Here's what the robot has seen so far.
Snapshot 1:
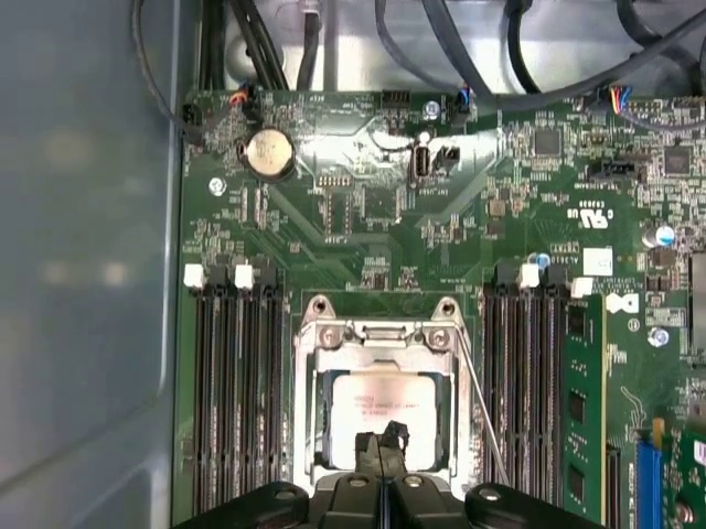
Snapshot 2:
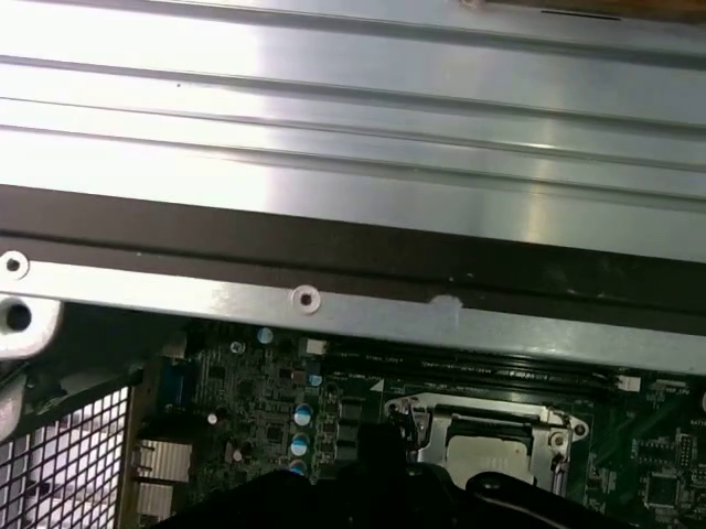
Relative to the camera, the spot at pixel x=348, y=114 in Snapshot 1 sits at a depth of 7.7 inches.
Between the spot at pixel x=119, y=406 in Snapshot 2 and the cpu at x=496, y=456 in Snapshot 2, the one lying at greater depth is the cpu at x=496, y=456 in Snapshot 2.
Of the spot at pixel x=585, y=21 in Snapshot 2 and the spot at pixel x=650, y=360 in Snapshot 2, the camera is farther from the spot at pixel x=585, y=21 in Snapshot 2.
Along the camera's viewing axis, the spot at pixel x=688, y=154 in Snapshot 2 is 9.3 inches out.
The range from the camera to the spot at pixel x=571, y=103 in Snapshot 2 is 9.3 inches.
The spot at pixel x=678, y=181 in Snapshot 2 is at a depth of 9.3 inches.
